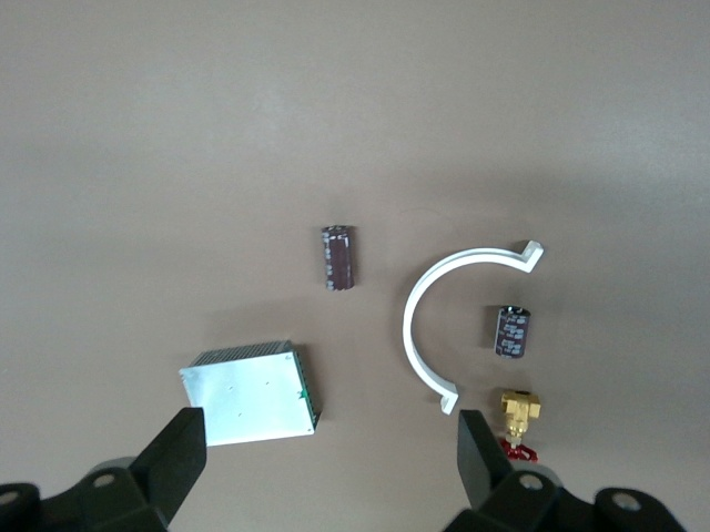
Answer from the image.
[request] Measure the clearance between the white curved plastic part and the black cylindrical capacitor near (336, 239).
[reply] About 0.056 metres
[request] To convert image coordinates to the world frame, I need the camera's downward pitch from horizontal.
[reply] About 74°
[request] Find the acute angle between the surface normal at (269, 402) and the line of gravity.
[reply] About 0°
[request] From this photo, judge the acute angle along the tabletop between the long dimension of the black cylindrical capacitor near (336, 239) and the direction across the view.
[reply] About 86°
